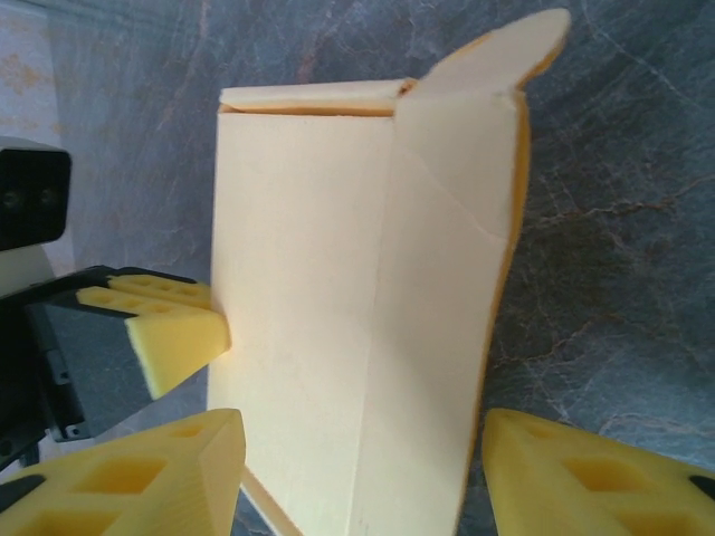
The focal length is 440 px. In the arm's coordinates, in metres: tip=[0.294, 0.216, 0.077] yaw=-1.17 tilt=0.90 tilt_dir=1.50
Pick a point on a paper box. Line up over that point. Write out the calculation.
Paper box: at (371, 195)
Spot straight below the gripper: (511, 366)
Error right in the picture ≈ -0.018 m
Error up in the picture ≈ 0.051 m
Picture right, in the arm's axes = (cos(yaw), sin(yaw)) = (cos(-1.17), sin(-1.17)) = (0.390, -0.921)
Picture up, in the arm's axes = (-sin(yaw), cos(yaw)) = (0.921, 0.390)
Move = error right × picture right + error up × picture up = -0.018 × (0.390, -0.921) + 0.051 × (0.921, 0.390) = (0.040, 0.036) m
New position = tip + move = (0.294, 0.216) + (0.040, 0.036) = (0.334, 0.252) m
Distance to move = √(0.040² + 0.036²) = 0.054 m
Already lined up (within 0.02 m)? 0.054 ≥ 0.02, so no
